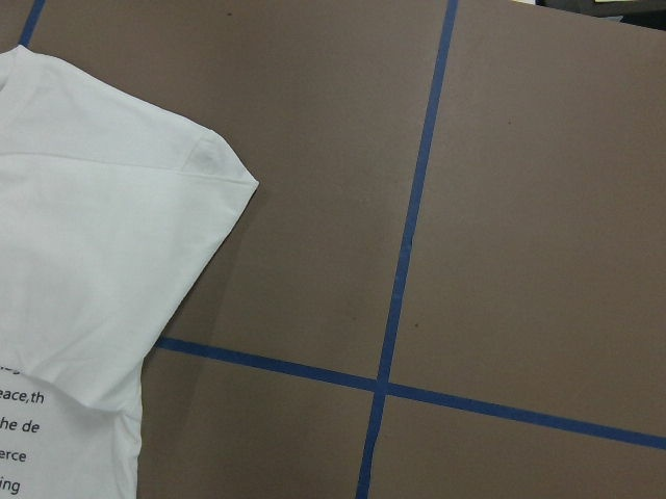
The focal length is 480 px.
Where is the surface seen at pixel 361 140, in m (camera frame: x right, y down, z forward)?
(0.026, -0.101, 0.453)

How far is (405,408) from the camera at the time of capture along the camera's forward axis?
0.403 m

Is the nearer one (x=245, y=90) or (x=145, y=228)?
(x=145, y=228)

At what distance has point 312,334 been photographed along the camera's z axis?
0.413 meters

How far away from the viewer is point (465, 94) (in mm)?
467

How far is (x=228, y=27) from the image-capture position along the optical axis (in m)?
0.473

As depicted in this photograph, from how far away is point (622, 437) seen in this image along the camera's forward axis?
0.404 m

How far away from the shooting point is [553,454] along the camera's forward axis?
0.399 metres

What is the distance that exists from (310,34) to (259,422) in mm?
365

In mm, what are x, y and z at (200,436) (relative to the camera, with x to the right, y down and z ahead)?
(-109, 154, 393)

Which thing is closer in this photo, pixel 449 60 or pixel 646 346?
pixel 646 346

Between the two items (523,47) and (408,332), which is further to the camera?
(523,47)

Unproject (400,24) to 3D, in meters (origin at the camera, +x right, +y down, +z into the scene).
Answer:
(0.066, -0.224, 0.481)

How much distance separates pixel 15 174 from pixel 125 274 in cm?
14.1

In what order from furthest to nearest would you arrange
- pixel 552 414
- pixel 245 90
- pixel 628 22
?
1. pixel 628 22
2. pixel 245 90
3. pixel 552 414

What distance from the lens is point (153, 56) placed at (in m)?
0.464

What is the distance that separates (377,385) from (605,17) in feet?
1.571

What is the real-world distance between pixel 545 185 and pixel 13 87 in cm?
50.6

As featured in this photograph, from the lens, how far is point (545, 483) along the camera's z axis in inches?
15.51

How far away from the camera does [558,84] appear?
18.60 inches

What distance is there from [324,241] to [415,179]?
0.341 ft

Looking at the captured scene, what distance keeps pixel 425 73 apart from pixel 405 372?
285 millimetres

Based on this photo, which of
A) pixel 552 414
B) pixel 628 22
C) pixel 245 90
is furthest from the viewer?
pixel 628 22
